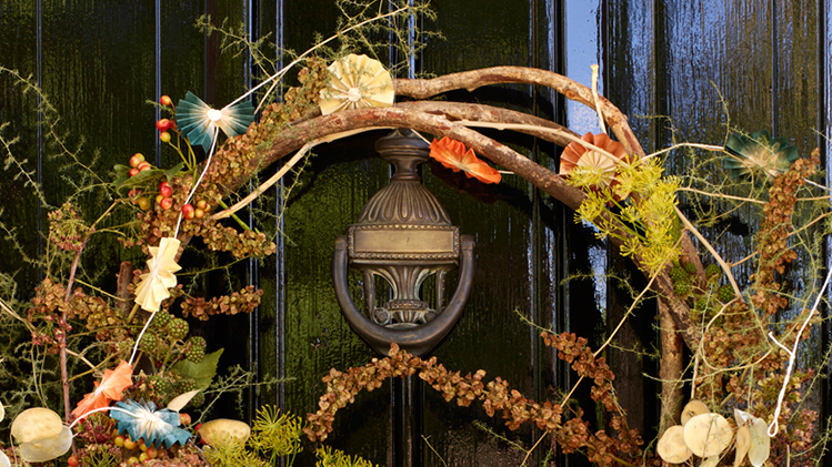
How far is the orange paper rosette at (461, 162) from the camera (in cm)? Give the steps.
Opposite edges: (429, 144), (501, 176)
Physical span ≈ 8.9 cm
Span in the image = √((501 − 429)² + (176 − 144)²) = 79 px
Focal length ≈ 1130 px
Distance from the camera = focal length × physical span / span in the image = 1130 × 8.9 / 79 = 127.3 cm
